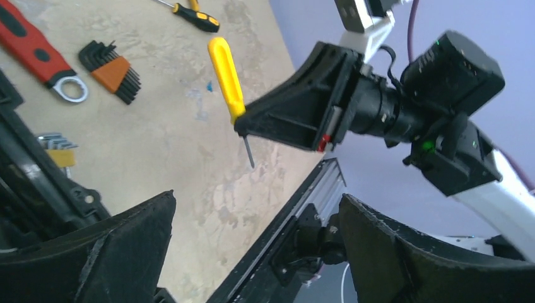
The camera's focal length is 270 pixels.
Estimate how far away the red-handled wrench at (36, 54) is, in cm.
27.8
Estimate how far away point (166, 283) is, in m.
0.361
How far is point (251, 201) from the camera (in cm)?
51.3
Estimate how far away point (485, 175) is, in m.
0.280
